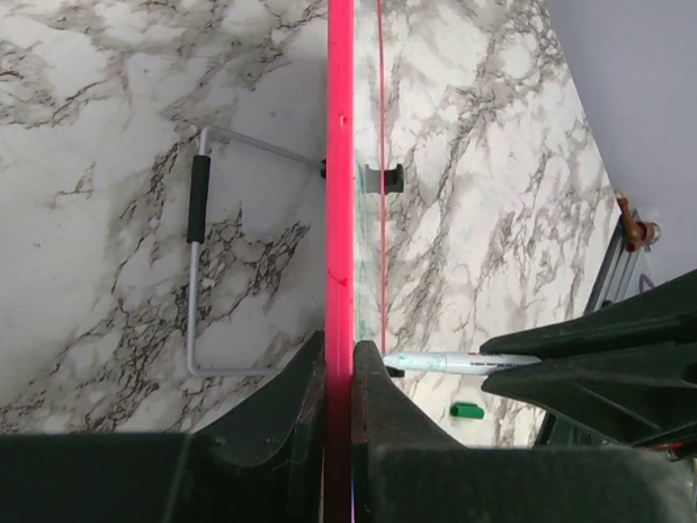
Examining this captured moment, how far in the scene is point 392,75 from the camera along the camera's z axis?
0.462 m

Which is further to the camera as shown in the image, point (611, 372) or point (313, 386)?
point (611, 372)

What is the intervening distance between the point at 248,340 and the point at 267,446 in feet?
0.870

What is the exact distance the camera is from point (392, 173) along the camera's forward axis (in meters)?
0.406

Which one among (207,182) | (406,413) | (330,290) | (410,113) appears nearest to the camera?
(406,413)

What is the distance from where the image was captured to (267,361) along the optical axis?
0.339 meters

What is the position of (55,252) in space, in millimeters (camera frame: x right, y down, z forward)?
(-148, -5, 261)

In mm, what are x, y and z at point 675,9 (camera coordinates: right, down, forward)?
(420, -323, 658)

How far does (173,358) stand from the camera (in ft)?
0.971

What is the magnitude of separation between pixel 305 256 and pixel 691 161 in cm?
69.3

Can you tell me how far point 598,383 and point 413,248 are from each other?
0.261 meters

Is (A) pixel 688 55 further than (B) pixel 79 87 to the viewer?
Yes

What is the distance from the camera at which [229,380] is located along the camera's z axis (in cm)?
31.9

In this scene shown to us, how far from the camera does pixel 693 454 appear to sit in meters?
0.219

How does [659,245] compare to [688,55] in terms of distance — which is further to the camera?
[659,245]

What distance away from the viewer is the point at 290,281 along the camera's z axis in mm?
359

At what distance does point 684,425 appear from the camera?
0.207 m

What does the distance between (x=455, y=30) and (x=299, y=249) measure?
32.7 cm

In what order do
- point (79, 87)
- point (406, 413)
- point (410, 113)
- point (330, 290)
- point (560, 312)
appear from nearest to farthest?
point (406, 413), point (330, 290), point (79, 87), point (410, 113), point (560, 312)

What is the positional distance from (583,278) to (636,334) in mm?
547

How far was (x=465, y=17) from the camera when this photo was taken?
1.842 ft

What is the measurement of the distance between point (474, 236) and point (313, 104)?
22.7cm

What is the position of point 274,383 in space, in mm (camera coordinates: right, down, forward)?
(-15, 25, 104)
